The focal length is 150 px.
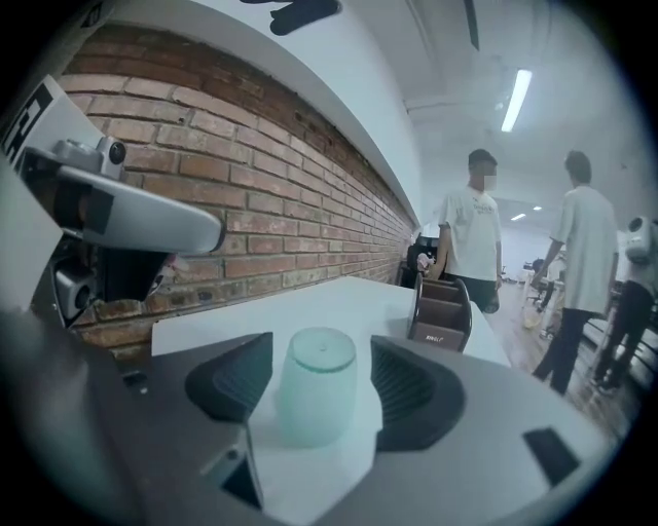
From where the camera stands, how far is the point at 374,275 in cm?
117.0

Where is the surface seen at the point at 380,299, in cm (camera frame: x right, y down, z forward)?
(19.4, 12.1, 48.9)

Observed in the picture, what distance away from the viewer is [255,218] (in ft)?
1.280

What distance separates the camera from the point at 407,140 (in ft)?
4.044

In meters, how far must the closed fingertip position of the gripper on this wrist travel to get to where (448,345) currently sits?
0.247

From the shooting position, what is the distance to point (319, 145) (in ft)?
1.726

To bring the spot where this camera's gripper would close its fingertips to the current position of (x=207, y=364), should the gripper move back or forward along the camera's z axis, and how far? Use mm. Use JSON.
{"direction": "back", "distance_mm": 65}

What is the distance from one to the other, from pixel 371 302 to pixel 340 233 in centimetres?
37.4

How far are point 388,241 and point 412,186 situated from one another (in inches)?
31.43

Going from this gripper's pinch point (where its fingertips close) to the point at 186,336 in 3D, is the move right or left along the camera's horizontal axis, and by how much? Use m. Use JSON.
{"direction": "left", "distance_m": 0.237}

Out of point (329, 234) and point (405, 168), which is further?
point (405, 168)

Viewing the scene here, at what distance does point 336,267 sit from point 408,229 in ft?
6.491

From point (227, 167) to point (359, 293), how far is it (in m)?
0.550

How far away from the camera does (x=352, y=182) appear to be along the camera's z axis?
0.744m

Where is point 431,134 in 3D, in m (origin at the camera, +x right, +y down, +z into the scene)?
(1.771, -2.099, 1.778)

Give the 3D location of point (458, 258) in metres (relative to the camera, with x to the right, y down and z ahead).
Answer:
(0.833, -0.028, 0.776)

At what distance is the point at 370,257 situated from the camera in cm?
104.8

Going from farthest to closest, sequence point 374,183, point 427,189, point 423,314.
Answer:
point 427,189, point 374,183, point 423,314

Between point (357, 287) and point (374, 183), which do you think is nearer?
point (357, 287)

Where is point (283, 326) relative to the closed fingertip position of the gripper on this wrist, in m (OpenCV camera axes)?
(-0.074, 0.079, 0.199)

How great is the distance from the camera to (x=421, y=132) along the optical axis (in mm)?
1816

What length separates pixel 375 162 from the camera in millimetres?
793

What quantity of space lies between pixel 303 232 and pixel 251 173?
0.835ft

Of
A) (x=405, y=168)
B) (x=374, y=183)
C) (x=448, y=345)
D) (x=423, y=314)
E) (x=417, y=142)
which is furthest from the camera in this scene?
(x=417, y=142)

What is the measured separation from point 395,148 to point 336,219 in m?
0.770

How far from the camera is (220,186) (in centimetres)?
30.4

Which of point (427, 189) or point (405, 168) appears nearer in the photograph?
point (405, 168)
